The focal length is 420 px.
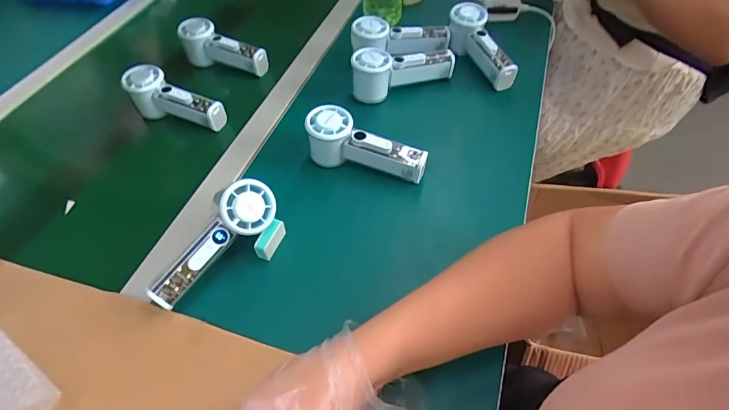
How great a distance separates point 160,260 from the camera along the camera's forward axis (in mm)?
566

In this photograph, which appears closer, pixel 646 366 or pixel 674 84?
pixel 646 366

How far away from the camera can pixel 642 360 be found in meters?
0.227

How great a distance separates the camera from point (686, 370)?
0.674 ft

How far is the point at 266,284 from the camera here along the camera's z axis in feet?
1.793

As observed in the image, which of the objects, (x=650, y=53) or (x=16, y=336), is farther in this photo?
(x=650, y=53)

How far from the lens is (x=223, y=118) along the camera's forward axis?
0.591m

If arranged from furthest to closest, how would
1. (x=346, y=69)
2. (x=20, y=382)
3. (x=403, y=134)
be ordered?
(x=403, y=134) → (x=346, y=69) → (x=20, y=382)

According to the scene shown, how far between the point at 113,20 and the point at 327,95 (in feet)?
2.008

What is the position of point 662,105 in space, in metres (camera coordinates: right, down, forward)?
(0.564, -0.188, 0.787)

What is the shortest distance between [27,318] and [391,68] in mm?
520

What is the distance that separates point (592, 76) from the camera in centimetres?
80.8

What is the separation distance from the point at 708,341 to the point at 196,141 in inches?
25.21

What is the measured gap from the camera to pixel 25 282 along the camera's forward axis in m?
0.462

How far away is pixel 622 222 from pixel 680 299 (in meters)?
0.081

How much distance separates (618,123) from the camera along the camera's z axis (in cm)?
82.5

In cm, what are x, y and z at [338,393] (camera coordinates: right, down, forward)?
(-1.7, 12.5, 27.6)

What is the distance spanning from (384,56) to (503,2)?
0.296 metres

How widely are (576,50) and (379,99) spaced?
497mm

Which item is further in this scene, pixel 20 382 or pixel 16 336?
pixel 16 336

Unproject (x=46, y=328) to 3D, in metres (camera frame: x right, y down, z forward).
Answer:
(-0.330, 0.128, 0.432)

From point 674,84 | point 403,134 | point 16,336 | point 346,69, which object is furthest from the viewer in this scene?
point 674,84

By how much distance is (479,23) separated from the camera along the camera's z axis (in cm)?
62.3
